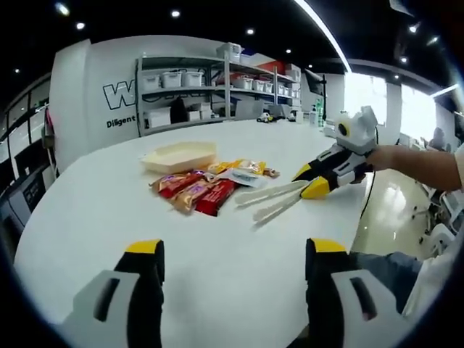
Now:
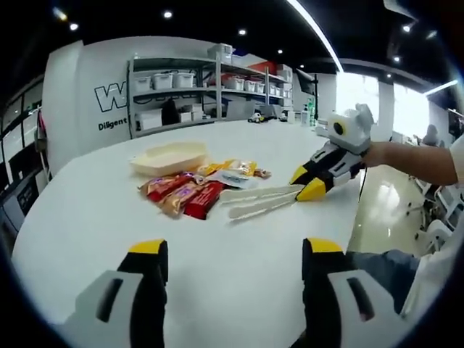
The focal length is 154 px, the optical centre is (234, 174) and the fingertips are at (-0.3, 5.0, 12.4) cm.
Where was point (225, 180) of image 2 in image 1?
[235, 178]
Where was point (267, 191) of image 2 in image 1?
[275, 189]
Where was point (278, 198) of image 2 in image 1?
[286, 197]
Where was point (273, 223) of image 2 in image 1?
[278, 222]
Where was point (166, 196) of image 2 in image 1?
[178, 192]
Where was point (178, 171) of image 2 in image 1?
[189, 169]
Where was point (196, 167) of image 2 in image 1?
[206, 166]
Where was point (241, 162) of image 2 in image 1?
[251, 162]
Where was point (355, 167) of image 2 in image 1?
[359, 168]
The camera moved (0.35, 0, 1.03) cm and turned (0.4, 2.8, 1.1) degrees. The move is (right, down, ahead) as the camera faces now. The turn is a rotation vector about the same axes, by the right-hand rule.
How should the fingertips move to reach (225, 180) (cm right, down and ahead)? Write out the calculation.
In image 1: (235, 178)
Lens distortion: small
Without the rotation = (235, 178) rotated by (-0.4, -2.8, -1.1) degrees = (228, 179)
Shift in x = 228 - 225 = 3 px, too small to triangulate
Depth by eye: about 26.5 cm
Right of the camera: about -1.7 cm
Down from the camera: about 1.0 cm
From the fingertips = (right, down, depth) - fingertips = (-1.7, 1.0, 26.5) - (-0.3, 5.0, 12.4) = (-1.4, -4.0, 14.1) cm
Would the fingertips close on that exact spot? no
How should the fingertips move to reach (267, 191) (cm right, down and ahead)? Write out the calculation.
In image 1: (275, 189)
Lens distortion: small
Without the rotation = (275, 189) rotated by (-0.4, -2.8, -1.1) degrees = (267, 189)
Shift in y = 189 - 191 = -2 px, too small to triangulate
Depth by eye: about 23.3 cm
Right of the camera = (x - centre x) * depth / focal length = (267 - 234) * 23.3 / 154 = 5.0 cm
Down from the camera = (y - centre y) * depth / focal length = (191 - 174) * 23.3 / 154 = 2.6 cm
From the fingertips = (right, down, depth) - fingertips = (5.0, 2.6, 23.3) - (-0.3, 5.0, 12.4) = (5.3, -2.4, 10.9) cm
Would the fingertips close on that exact spot? no
